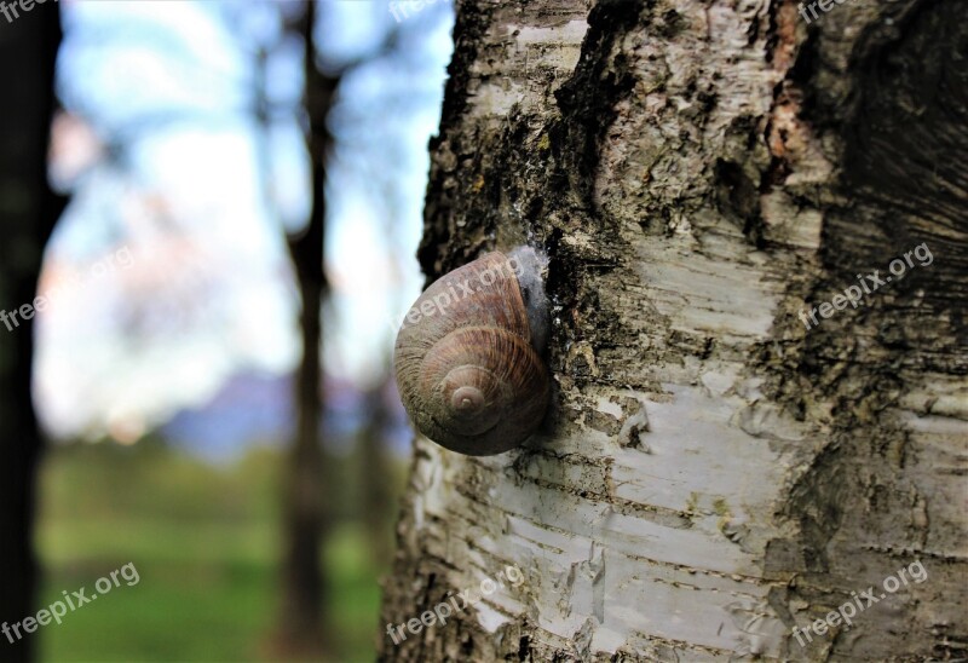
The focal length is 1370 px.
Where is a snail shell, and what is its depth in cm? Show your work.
Position in the image: (478, 355)
Opposite edges: (459, 451), (500, 253)
Apparent size = √((500 − 459)² + (451 − 253)²) = 202 px
Real size ≈ 3.8 cm
Distance = focal length × real size ÷ apparent size = 1370 × 3.8 ÷ 202 = 25.8 cm
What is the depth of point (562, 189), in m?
0.25
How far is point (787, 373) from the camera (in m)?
0.23
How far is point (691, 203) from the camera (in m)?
0.23
